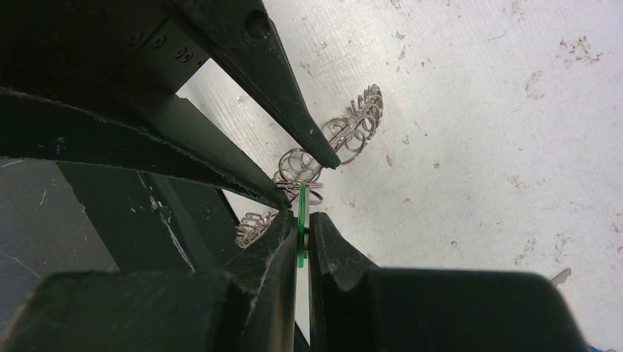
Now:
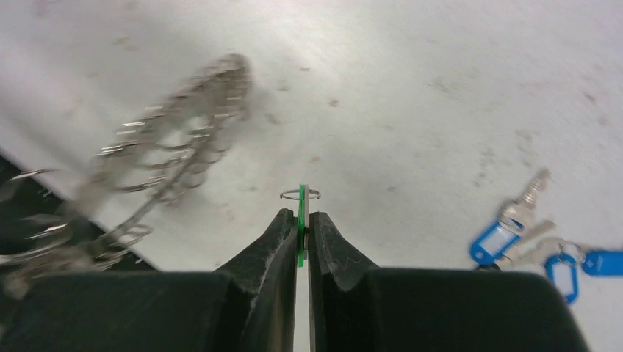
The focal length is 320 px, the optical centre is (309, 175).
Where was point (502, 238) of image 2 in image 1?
hidden
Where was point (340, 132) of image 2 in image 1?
[433, 187]
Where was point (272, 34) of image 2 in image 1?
[413, 102]
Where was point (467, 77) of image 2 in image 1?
[535, 182]
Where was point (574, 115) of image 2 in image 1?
[601, 237]
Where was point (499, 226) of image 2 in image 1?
hidden
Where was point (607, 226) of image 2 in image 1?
[602, 330]
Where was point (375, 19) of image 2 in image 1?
[487, 120]
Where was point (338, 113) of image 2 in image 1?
[436, 173]
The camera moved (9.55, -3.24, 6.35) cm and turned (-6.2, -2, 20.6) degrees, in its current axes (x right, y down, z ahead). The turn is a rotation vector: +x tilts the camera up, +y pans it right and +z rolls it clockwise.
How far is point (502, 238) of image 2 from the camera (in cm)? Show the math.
Same point in image 1: hidden, so can't triangulate
Depth ≈ 24.2 cm
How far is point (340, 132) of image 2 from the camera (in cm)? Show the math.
Same point in image 1: (433, 187)
Lens distortion: small
Corrected for the turn = (433, 187) rotated by (6.2, 2, -20.6) degrees = (437, 105)
Disparity in x = 437 − 340 = 97 px
Pixels from centre = 437 − 309 = 128 px
Depth = (focal length × move right − pixels from centre × move ahead) ÷ disparity = (320 × 9.55 − 128 × 6.35) ÷ 97 = (3056 − 812.8) ÷ 97 = 2243.2 ÷ 97 = 23.1 cm
